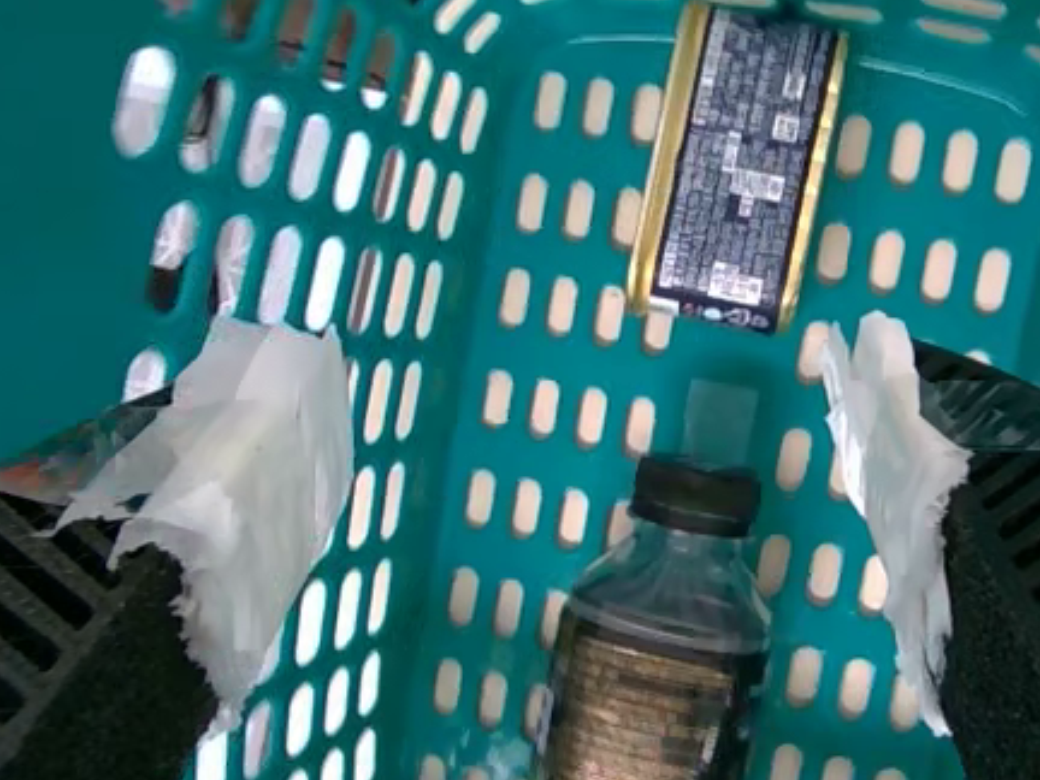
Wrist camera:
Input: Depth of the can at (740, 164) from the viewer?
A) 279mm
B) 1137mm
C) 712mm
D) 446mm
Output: A)
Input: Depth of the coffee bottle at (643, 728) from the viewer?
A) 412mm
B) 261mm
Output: B)
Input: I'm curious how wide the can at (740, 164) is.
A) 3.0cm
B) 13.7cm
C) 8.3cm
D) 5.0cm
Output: D)
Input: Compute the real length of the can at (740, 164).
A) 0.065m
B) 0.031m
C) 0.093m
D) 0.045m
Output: C)
